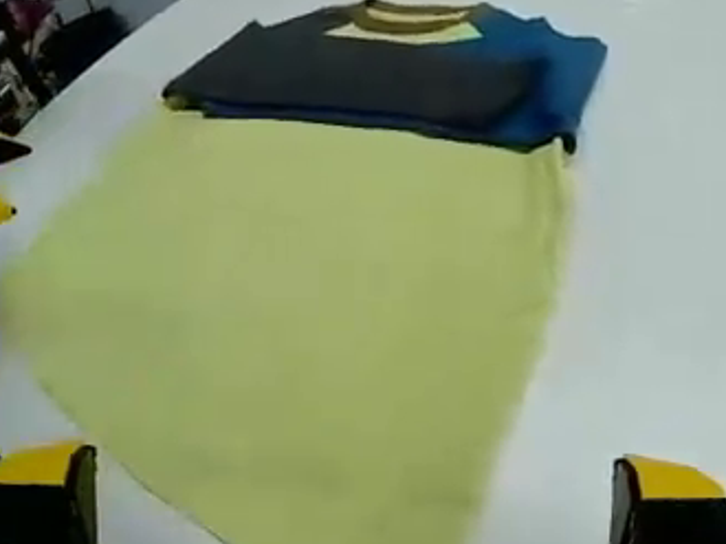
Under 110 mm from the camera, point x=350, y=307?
no
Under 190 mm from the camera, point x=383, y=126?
no
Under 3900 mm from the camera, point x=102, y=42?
yes
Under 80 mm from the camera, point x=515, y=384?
no
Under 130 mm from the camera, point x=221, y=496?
no
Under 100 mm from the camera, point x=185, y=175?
no
